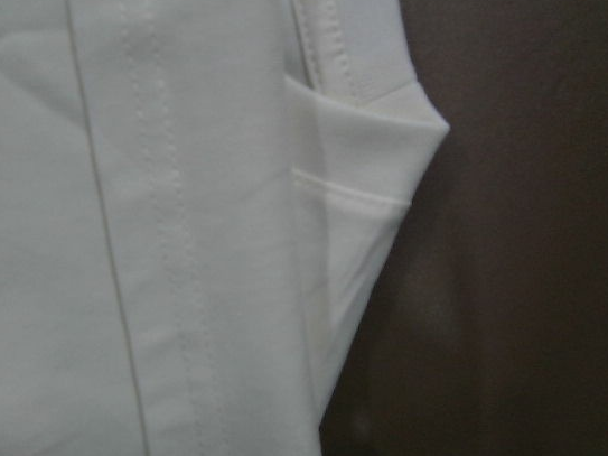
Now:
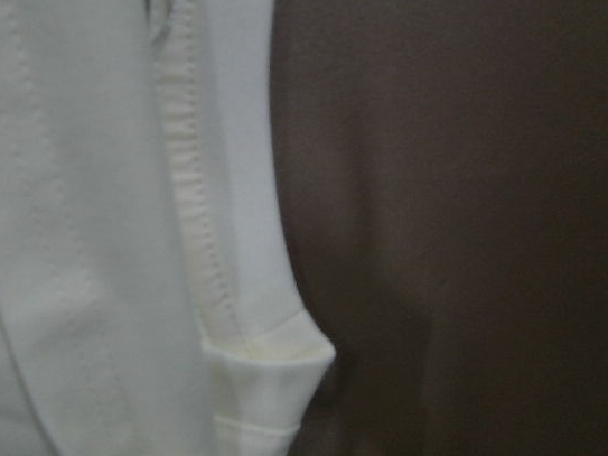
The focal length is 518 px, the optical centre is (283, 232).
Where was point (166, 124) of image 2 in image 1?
out of view
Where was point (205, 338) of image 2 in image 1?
[318, 95]
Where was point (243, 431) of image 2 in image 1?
[351, 203]
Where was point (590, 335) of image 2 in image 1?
out of view
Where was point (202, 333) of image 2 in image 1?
[315, 88]
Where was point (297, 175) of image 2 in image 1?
out of view
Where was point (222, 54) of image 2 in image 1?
out of view
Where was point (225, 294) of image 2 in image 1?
[340, 50]
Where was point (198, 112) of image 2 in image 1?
out of view
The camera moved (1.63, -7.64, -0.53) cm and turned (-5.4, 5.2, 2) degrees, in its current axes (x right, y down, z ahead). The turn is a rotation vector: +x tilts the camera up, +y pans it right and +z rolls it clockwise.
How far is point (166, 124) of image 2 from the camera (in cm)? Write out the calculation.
Match in image 1: out of view, so can't triangulate
Depth by eye ~ 12.3 cm
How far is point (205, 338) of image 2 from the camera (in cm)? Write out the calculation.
Match in image 1: (318, 95)
Lens distortion: small
Corrected for the turn = (318, 95) rotated by (5.4, -5.2, -2) degrees = (265, 41)
Disparity in y = 41 - 338 = -297 px
Pixels from centre = 41 - 232 = -191 px
Depth = (focal length * move down - pixels from centre * move ahead) / disparity = (518 * (-7.64) - (-191) * (-0.53)) / (-297) = (-3957.52 - 101.23) / (-297) = -4058.75 / (-297) = 13.7 cm
